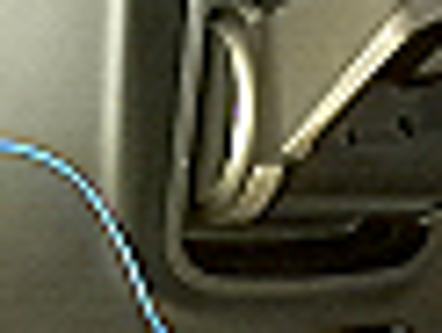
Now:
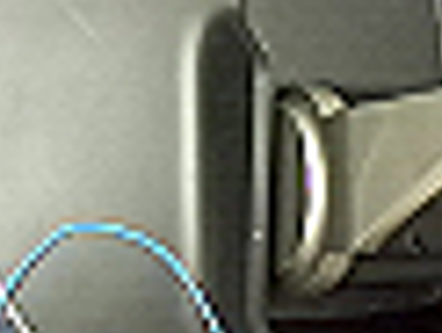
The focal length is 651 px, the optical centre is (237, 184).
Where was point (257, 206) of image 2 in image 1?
[183, 132]
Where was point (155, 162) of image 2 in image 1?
[77, 75]
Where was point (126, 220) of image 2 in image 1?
[38, 141]
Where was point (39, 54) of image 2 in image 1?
out of view
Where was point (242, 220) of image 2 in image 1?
[167, 146]
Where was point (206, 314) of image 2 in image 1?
[118, 243]
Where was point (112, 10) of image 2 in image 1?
out of view
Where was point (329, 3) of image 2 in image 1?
out of view
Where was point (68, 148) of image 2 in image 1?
out of view
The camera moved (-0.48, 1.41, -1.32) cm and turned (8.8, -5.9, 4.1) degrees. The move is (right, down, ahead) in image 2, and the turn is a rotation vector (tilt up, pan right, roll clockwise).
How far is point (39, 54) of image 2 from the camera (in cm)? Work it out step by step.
Same point in image 1: out of view, so can't triangulate
Depth ≈ 37.9 cm
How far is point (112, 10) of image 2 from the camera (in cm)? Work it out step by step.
Same point in image 1: out of view, so can't triangulate
Depth ≈ 39.6 cm
